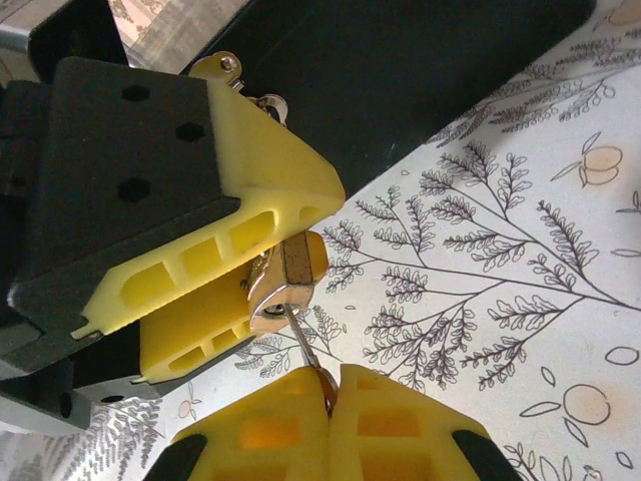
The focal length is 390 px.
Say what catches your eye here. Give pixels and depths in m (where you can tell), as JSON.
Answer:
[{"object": "thin silvery key", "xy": [304, 343]}, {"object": "small brass padlock", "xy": [291, 285], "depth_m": 0.090}]

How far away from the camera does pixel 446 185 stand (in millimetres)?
146

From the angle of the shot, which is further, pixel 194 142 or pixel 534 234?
pixel 534 234

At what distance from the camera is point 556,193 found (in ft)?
0.385

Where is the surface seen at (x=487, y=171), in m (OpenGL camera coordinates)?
(0.058, 0.024, -0.137)

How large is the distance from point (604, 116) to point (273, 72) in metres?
0.104

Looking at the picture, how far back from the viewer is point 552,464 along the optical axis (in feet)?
0.287

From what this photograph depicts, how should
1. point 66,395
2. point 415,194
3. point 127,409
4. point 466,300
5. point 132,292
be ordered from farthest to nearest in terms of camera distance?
point 127,409
point 415,194
point 466,300
point 66,395
point 132,292

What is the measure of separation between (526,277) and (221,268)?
85mm

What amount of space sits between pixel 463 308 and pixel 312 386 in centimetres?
6.0

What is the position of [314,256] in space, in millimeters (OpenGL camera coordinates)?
(-3, -5, -118)

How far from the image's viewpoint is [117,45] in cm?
14.4

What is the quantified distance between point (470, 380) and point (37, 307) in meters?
0.102

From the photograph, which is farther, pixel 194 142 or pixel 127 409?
pixel 127 409

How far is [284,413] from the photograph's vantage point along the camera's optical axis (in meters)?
0.071

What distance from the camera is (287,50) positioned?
12.2cm

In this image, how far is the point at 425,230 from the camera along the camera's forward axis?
0.466ft

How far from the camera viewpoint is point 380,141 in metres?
0.159
